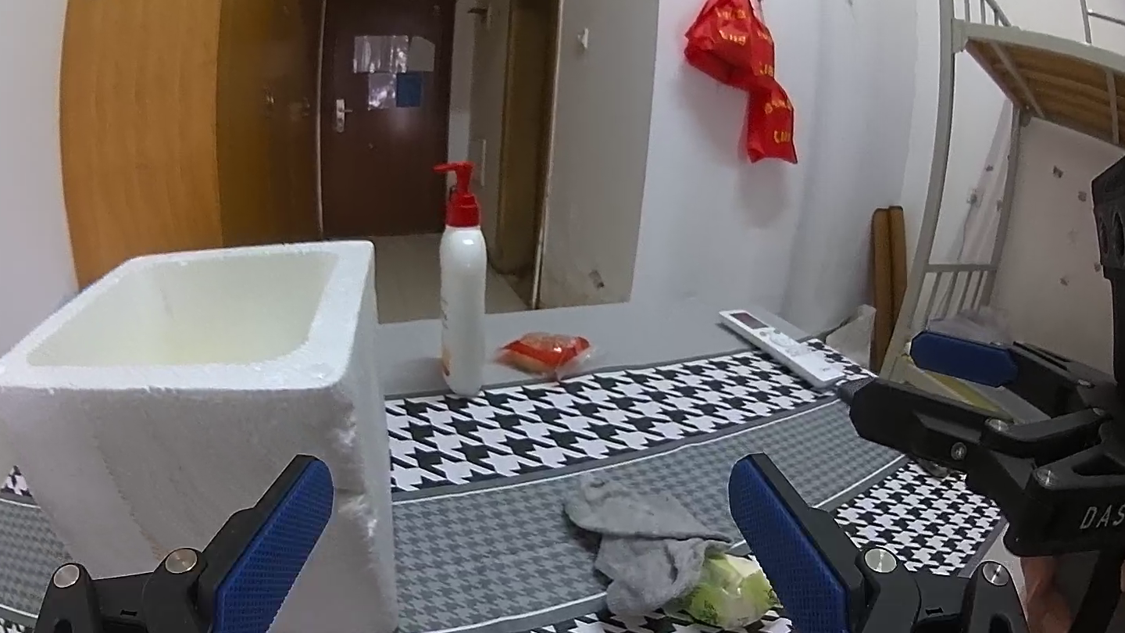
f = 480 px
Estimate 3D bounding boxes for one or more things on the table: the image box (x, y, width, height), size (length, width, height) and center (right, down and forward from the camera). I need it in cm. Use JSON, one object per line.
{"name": "gray cloth", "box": [565, 474, 165, 141], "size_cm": [10.3, 6.7, 4.6], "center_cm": [4.7, 12.8, 25.4]}

